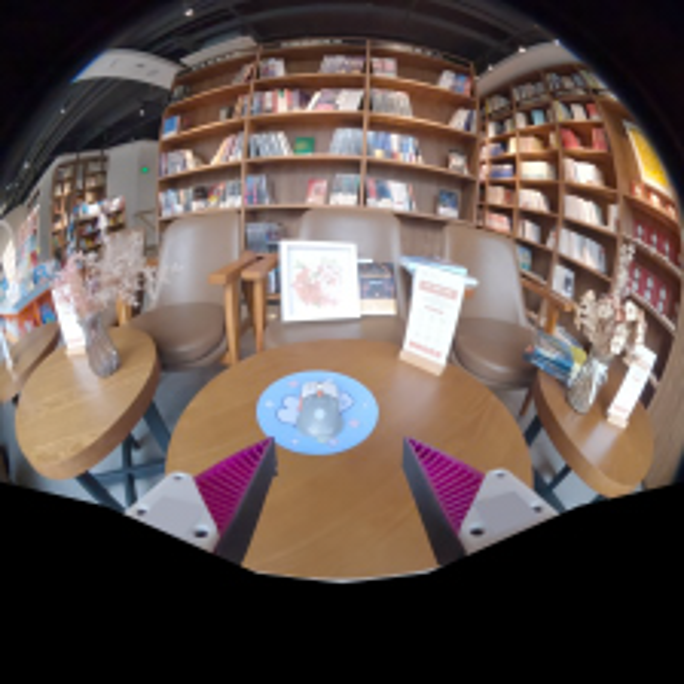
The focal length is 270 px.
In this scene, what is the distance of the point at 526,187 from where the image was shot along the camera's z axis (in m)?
2.12

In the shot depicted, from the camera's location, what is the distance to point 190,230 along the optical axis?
1.04m

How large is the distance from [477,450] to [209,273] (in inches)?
46.82

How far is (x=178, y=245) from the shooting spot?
104.1cm

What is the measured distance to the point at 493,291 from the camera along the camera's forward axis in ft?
3.58

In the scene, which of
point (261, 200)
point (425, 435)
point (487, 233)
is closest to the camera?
point (425, 435)

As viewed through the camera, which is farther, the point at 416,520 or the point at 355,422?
the point at 355,422

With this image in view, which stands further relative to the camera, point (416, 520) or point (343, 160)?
point (343, 160)

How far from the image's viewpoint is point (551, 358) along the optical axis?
56.1 centimetres

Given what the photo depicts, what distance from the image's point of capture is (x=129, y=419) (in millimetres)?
362

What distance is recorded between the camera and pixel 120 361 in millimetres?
480

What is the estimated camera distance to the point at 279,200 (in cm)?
195.7

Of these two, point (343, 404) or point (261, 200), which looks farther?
point (261, 200)

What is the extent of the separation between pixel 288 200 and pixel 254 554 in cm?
227.0

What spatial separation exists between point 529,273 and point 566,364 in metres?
2.55

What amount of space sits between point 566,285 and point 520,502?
8.528ft

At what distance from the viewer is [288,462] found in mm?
341

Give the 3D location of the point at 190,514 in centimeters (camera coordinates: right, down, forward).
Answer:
(-5.3, 6.0, 6.6)

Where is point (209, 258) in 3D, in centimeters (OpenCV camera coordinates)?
(-60.5, -37.8, 106.8)

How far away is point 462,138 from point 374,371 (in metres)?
2.13

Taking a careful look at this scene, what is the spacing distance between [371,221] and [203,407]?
0.98 metres

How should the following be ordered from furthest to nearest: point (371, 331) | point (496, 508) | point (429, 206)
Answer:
point (429, 206), point (371, 331), point (496, 508)

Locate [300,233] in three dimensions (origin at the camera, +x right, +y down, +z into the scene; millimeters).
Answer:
(-177, -458, 1069)
